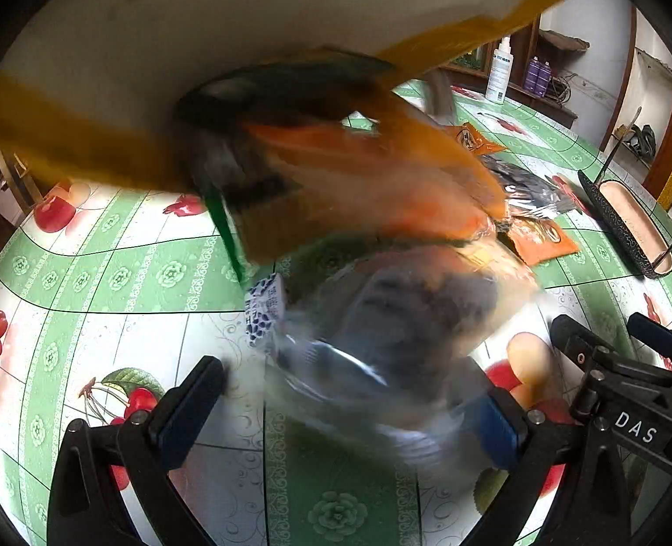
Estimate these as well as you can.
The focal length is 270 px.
**As seen in the photo, which lies farther from the camera: the spot at pixel [367, 494] or the spot at pixel [130, 218]? Tell me briefly.**
Probably the spot at pixel [130, 218].

**Measured from the camera, is the spot at pixel [153, 273] farther than the spot at pixel [385, 494]? Write 1 for yes and 0 for no.**
1

**Work out how far the spot at pixel [147, 231] is from the camera's viewpoint. Answer in a sentence.**
It's 17.2 centimetres away.

